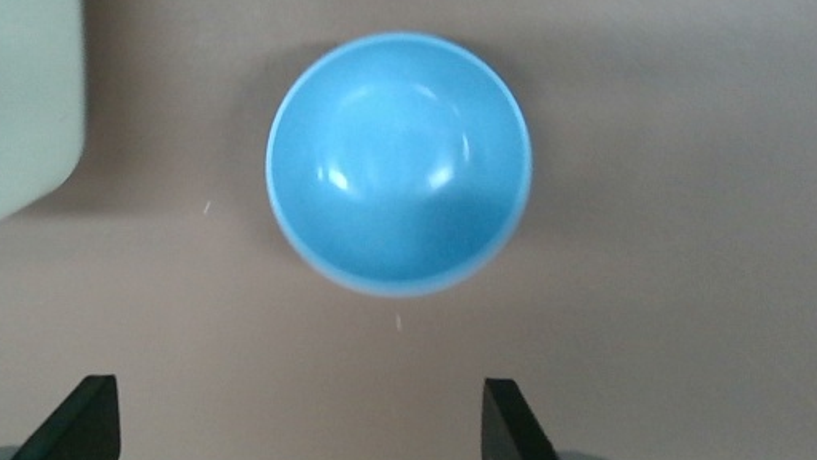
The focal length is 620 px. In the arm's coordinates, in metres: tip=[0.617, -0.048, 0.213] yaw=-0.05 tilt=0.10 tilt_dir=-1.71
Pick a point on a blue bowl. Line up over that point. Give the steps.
Blue bowl: at (399, 150)
Going straight down, the gripper lands at: (322, 231)
Gap right in the image ≈ 0.044 m
Gap up in the image ≈ 0.041 m
Image right, in the arm's axes = (cos(yaw), sin(yaw)) = (cos(-0.05), sin(-0.05)) = (0.999, -0.050)
Image up, in the arm's axes = (-sin(yaw), cos(yaw)) = (0.050, 0.999)
Move = gap right × image right + gap up × image up = 0.044 × (0.999, -0.050) + 0.041 × (0.050, 0.999) = (0.046, 0.039) m
Goal = tip + move = (0.617, -0.048) + (0.046, 0.039) = (0.663, -0.009) m
Length of the move = √(0.046² + 0.039²) = 0.060 m
Lined up already (within 0.02 m)? 0.060 ≥ 0.02, so no
